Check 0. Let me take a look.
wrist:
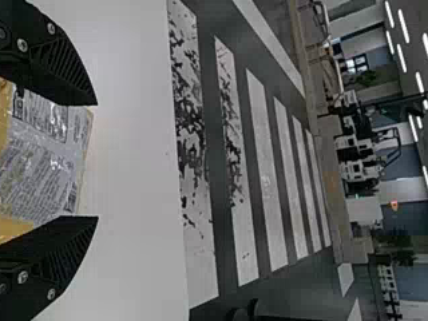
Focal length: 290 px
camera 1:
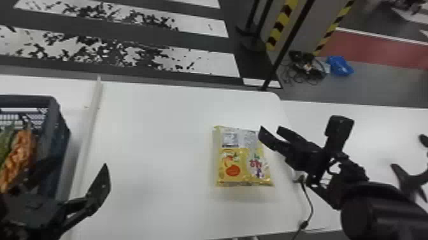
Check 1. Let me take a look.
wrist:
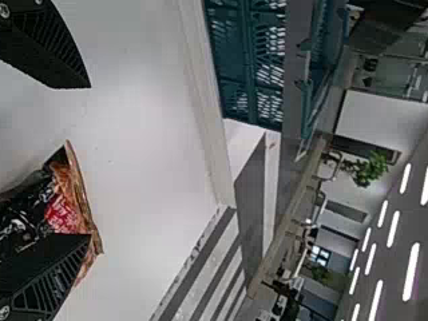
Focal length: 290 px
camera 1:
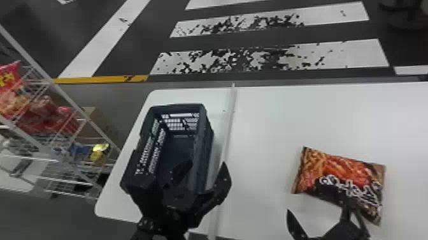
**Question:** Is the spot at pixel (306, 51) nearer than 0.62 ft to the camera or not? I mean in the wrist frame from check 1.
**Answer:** No.

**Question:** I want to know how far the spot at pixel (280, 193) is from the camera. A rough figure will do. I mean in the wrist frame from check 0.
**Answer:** 12 ft.

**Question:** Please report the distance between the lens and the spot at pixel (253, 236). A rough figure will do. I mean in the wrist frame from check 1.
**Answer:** 16 ft.

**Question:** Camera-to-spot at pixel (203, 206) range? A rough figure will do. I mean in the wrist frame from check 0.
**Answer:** 7 ft.

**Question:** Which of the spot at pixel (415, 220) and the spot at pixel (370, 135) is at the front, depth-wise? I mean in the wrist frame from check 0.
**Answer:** The spot at pixel (370, 135).

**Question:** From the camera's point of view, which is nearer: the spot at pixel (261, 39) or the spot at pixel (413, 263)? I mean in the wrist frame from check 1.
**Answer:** The spot at pixel (261, 39).

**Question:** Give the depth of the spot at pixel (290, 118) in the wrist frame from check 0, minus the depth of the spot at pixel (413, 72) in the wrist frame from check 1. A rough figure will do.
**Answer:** -12 ft.

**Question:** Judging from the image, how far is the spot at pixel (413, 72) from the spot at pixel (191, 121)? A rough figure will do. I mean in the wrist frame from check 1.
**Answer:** 33 ft.

